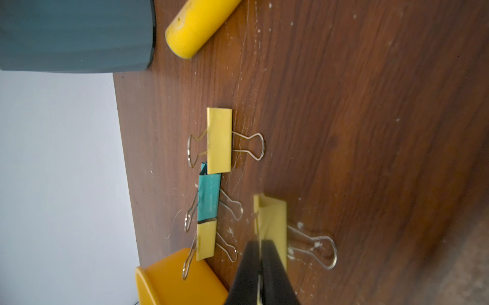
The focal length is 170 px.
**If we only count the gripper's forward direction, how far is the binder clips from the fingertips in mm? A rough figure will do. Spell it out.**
sixty-eight millimetres

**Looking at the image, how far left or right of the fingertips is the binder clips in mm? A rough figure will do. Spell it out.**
twenty-seven millimetres to the left

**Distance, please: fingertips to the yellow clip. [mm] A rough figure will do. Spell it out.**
thirty-one millimetres

